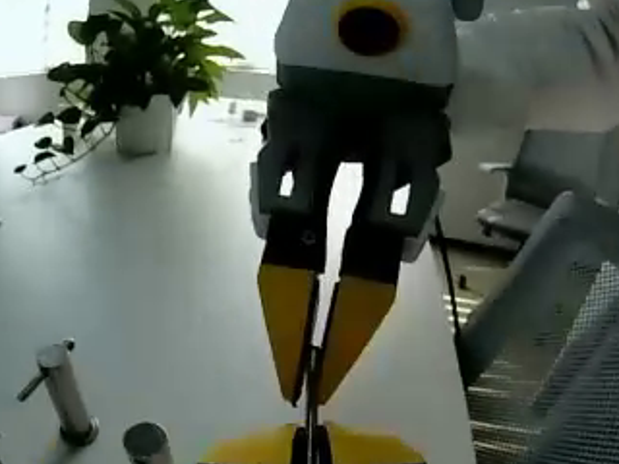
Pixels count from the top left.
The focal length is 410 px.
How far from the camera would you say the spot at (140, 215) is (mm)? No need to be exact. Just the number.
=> 518
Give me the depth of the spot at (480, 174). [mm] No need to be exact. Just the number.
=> 2299
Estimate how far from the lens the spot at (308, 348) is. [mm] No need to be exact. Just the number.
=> 139
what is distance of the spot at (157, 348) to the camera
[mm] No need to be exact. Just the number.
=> 290
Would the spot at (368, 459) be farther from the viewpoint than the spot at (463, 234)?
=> no
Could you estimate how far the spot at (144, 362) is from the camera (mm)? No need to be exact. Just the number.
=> 274
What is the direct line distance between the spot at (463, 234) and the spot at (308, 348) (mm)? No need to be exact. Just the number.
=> 2500
